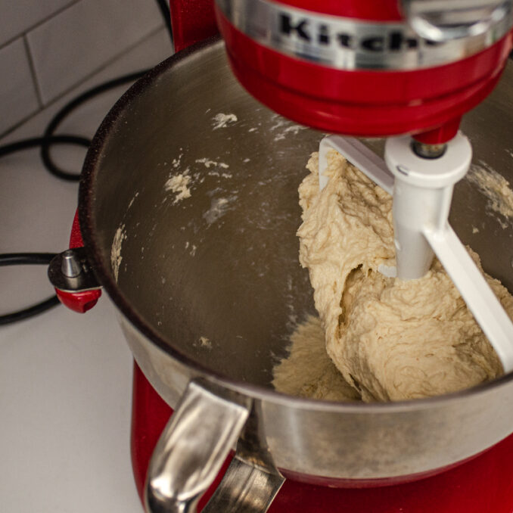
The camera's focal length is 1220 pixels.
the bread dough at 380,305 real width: 0.121 m
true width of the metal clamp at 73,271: 0.024 m
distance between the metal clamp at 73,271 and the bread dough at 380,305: 0.164 m
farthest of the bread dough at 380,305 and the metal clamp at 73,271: the bread dough
